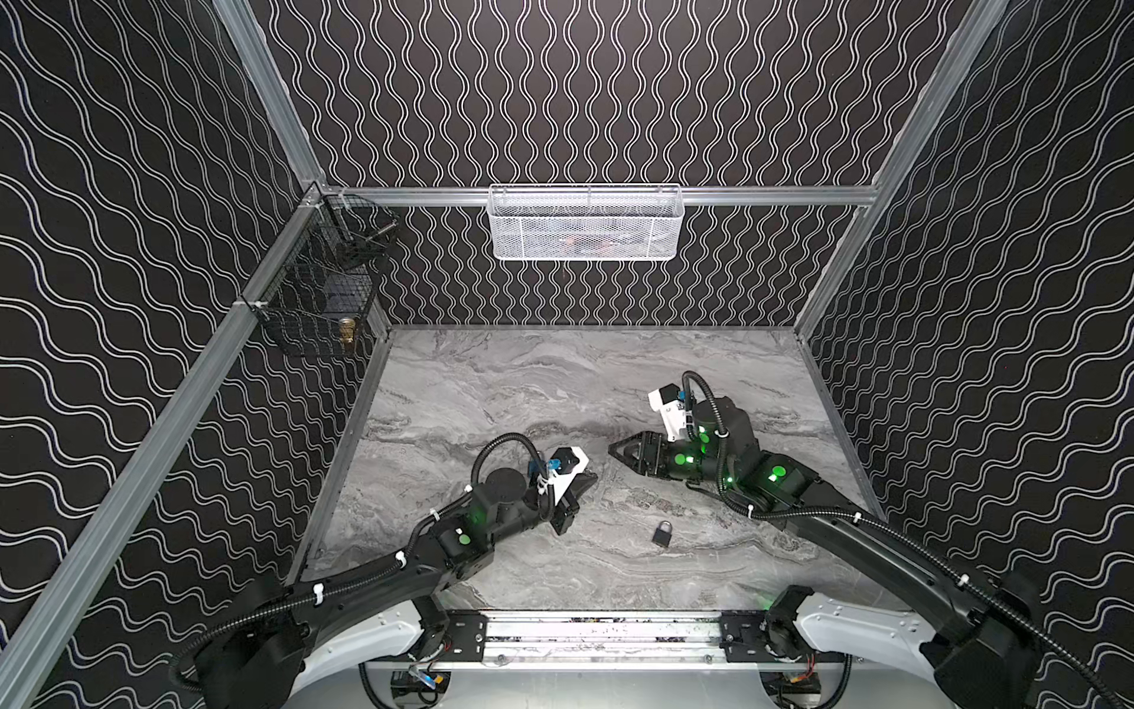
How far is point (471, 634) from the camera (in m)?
0.756
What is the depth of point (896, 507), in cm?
90.3
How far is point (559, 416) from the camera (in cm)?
104.7
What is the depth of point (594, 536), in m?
0.870
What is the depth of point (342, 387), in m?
1.060
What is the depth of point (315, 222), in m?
0.889
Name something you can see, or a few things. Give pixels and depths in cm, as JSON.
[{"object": "aluminium base rail", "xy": [611, 640], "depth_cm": 76.9}, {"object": "white wire mesh basket", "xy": [535, 220], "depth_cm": 102.8}, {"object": "black wire basket", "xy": [331, 263], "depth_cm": 101.2}]
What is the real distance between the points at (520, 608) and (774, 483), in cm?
51.1
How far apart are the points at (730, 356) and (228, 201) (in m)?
1.100
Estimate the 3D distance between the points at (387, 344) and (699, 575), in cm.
96.7
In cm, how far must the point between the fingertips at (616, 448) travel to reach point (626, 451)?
2.5
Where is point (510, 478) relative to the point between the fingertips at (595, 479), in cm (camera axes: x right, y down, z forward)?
-12.7, -3.6, -14.4
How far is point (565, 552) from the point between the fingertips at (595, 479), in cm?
19.8
